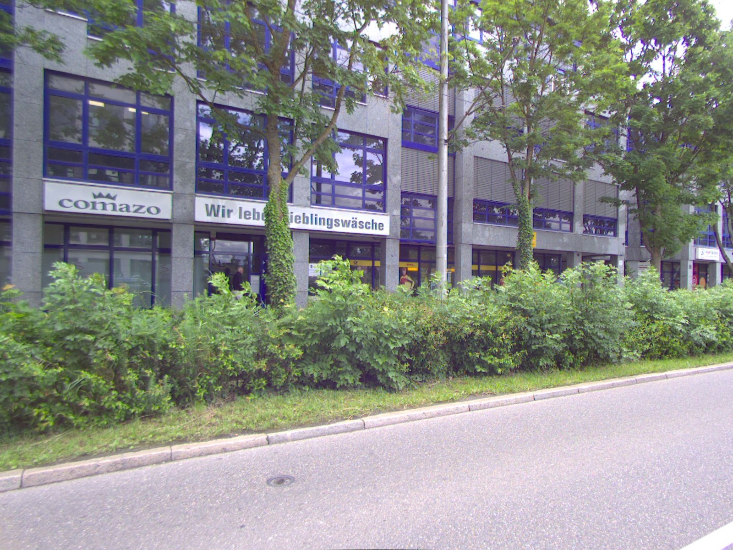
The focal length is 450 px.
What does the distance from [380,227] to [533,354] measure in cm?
1034

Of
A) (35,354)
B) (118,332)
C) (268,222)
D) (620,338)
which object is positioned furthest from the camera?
(268,222)

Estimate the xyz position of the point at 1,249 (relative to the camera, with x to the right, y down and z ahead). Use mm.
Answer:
(-11230, -749, 14322)

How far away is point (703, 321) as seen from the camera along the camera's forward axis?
9368mm

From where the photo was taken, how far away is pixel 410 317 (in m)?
6.37

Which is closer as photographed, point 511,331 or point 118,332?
point 118,332

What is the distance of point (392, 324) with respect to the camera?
236 inches

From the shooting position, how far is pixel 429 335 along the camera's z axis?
20.6 feet

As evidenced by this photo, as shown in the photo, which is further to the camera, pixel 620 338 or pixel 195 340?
pixel 620 338

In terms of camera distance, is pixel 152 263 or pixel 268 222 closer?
pixel 268 222

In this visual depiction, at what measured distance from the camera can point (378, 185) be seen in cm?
1735

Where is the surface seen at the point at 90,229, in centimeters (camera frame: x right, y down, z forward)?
(-917, -144, 1536)

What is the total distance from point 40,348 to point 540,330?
21.6ft

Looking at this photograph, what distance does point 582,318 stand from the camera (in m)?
7.69

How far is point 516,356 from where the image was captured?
7.15 meters

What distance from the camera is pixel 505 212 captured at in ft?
67.7

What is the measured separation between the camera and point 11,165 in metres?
11.9

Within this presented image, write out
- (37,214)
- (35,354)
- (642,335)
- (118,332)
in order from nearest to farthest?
(35,354), (118,332), (642,335), (37,214)

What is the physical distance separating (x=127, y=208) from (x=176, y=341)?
31.8 feet

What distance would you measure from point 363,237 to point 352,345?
1441 cm

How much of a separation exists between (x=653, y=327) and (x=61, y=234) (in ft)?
54.5

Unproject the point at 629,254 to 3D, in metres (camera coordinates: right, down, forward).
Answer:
(17.95, -1.33, 30.10)

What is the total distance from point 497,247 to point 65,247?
18978mm
